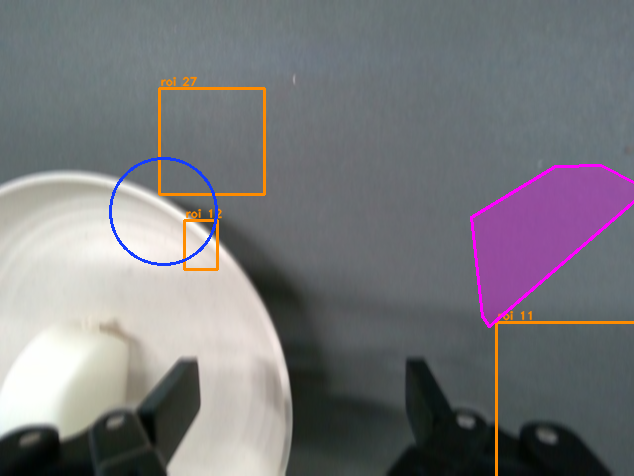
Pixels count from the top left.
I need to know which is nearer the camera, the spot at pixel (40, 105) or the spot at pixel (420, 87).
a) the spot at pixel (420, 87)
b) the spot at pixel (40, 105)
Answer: a) the spot at pixel (420, 87)
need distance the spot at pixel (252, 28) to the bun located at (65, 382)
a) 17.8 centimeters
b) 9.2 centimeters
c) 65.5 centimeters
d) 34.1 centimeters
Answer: a) 17.8 centimeters
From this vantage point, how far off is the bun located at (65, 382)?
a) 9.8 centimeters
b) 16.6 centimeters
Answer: b) 16.6 centimeters
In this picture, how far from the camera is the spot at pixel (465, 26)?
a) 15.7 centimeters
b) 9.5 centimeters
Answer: a) 15.7 centimeters
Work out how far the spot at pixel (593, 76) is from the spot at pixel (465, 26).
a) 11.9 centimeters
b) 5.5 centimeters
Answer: b) 5.5 centimeters
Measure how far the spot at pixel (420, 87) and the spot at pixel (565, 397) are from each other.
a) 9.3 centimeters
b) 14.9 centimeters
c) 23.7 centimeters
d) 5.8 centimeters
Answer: b) 14.9 centimeters
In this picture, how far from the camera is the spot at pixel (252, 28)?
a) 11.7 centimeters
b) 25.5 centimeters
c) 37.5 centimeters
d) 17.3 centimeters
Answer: d) 17.3 centimeters
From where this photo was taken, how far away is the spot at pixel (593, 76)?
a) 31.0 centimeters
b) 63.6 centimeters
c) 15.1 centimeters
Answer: c) 15.1 centimeters
